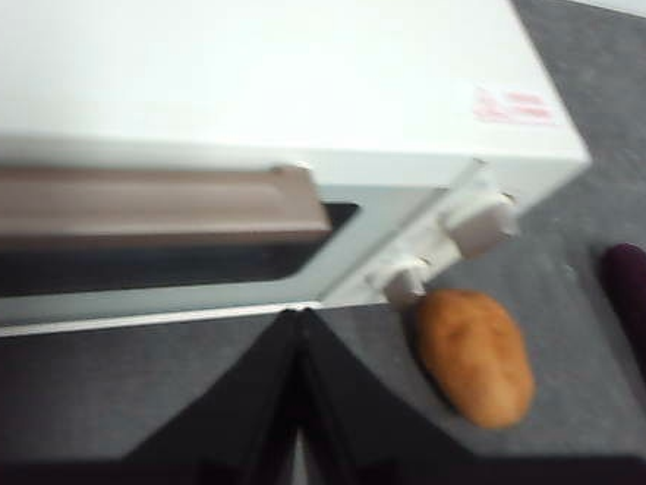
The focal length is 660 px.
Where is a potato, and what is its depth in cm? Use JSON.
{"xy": [472, 349], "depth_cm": 42.8}
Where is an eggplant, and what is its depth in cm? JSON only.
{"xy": [635, 283], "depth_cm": 56.1}
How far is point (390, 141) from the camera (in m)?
0.262
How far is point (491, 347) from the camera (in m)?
0.429
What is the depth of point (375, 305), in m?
0.475
